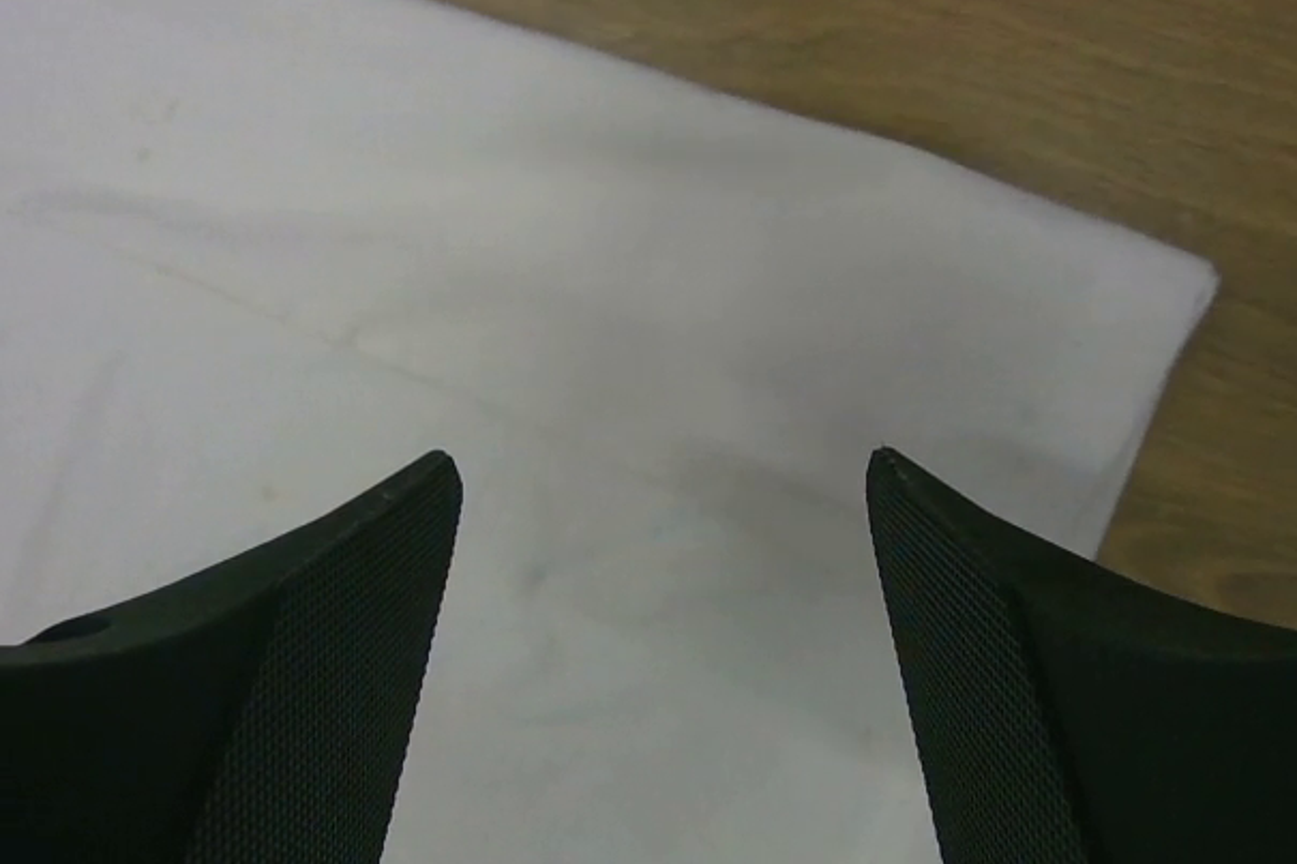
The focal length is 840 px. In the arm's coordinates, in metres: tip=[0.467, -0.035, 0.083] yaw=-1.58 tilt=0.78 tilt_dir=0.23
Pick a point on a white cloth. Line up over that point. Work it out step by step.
White cloth: pixel (335, 226)
Where the gripper would land: (729, 404)
Error right in the image ≈ -0.111 m
Error up in the image ≈ 0.047 m
Image right, in the arm's axes = (cos(yaw), sin(yaw)) = (cos(-1.58), sin(-1.58)) = (-0.009, -1.000)
Image up, in the arm's axes = (-sin(yaw), cos(yaw)) = (1.000, -0.009)
Move = error right × image right + error up × image up = -0.111 × (-0.009, -1.000) + 0.047 × (1.000, -0.009) = (0.048, 0.111) m
Goal = tip + move = (0.467, -0.035) + (0.048, 0.111) = (0.515, 0.076) m
Length of the move = √(0.048² + 0.111²) = 0.121 m
Already lined up (within 0.02 m)? 0.121 ≥ 0.02, so no
